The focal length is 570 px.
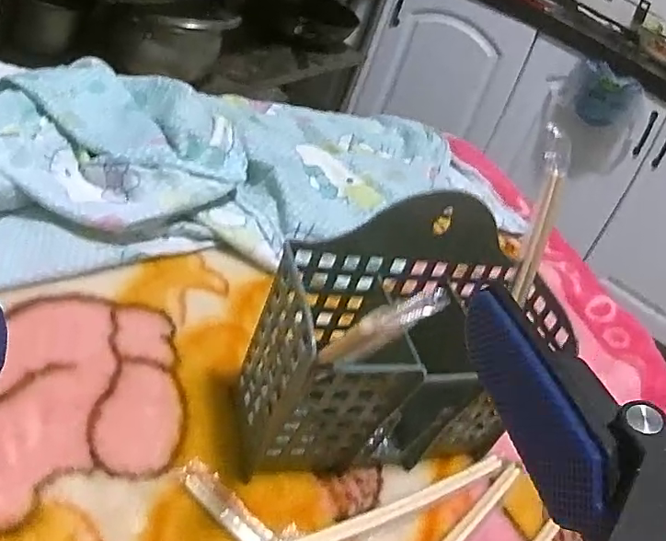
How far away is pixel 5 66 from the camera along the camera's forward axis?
0.51m

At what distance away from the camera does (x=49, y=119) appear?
1.408 feet

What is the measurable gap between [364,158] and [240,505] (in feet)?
1.33

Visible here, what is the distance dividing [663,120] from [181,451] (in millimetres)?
1407

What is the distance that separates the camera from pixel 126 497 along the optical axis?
27.2 centimetres

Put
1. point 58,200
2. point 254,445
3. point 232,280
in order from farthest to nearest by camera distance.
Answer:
point 232,280 > point 58,200 > point 254,445

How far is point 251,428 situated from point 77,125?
0.30 m

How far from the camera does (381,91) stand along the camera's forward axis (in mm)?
1580

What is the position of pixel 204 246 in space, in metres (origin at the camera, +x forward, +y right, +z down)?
(0.440, -0.101, -0.018)

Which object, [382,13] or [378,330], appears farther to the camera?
[382,13]

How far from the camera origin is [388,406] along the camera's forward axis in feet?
0.95

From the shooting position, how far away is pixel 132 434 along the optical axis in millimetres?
302

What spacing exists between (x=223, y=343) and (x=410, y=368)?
0.15 meters

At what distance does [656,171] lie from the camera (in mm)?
1319

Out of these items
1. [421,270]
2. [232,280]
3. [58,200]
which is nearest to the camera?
[421,270]

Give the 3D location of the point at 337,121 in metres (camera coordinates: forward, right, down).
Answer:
(0.699, 0.007, -0.186)

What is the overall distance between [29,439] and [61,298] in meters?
0.11

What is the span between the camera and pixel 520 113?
4.676ft

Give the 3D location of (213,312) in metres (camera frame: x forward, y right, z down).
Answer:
(0.397, -0.083, 0.031)

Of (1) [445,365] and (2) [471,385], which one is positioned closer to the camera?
(2) [471,385]

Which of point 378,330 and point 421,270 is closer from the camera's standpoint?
point 378,330

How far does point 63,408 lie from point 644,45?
1805 millimetres

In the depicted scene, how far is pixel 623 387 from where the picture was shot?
0.49 meters
